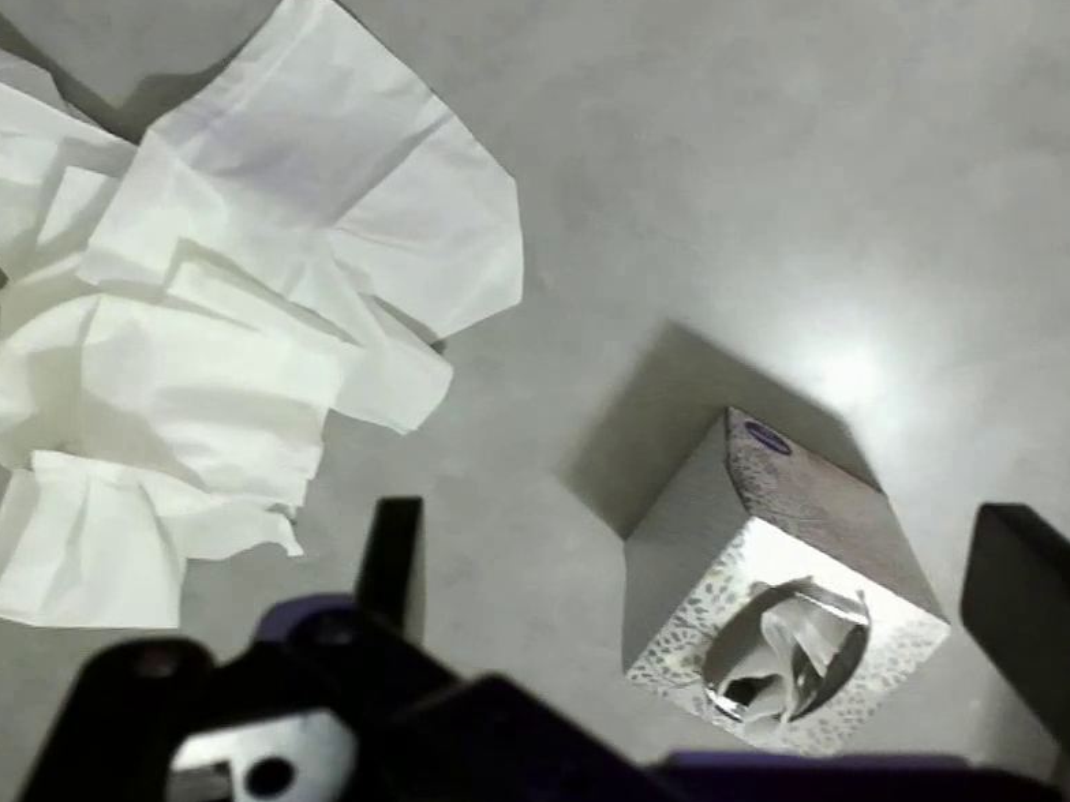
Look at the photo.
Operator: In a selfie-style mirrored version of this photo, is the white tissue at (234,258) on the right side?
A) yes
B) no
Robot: A
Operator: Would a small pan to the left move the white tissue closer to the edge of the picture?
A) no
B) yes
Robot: A
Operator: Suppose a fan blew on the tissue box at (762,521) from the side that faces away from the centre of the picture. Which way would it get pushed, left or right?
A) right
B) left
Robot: B
